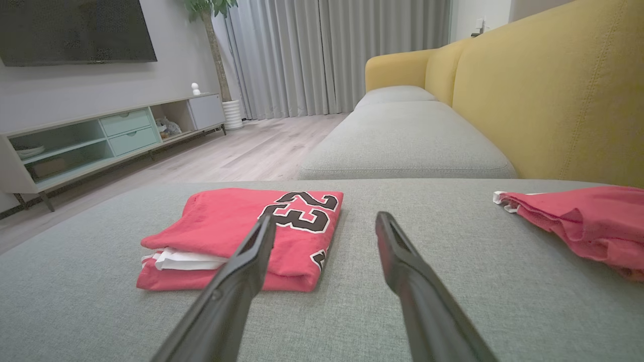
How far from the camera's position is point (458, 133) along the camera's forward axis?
740 millimetres

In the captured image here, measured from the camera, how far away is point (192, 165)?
79.40 inches

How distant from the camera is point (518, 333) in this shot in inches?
6.81

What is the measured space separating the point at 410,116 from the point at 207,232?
0.941 m

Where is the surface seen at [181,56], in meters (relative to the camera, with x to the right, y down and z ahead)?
(-1.600, -1.647, 2.761)

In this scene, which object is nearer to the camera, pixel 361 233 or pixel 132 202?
pixel 361 233

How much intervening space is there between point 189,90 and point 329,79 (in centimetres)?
179.6

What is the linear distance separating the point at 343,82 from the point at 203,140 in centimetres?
199.4

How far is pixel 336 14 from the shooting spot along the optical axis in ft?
10.110

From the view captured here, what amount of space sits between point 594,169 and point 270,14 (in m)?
3.906

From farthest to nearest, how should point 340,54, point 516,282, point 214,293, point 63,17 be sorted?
point 340,54 > point 63,17 > point 516,282 > point 214,293

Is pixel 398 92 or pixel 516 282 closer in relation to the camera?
pixel 516 282

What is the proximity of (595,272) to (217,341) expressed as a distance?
0.308m

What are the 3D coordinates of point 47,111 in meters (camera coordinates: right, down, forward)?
(-1.933, -0.627, 1.637)

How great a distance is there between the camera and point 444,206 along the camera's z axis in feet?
1.075

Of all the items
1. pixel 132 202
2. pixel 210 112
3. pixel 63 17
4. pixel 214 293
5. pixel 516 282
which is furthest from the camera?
pixel 210 112

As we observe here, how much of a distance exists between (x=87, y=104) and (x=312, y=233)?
8.507ft

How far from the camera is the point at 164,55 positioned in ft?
8.403

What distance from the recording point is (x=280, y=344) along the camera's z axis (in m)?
0.189

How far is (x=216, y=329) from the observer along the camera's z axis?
0.063 metres

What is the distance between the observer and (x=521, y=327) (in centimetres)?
17.6

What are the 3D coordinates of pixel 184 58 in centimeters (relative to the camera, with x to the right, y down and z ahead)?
(-158.7, -164.1, 280.2)
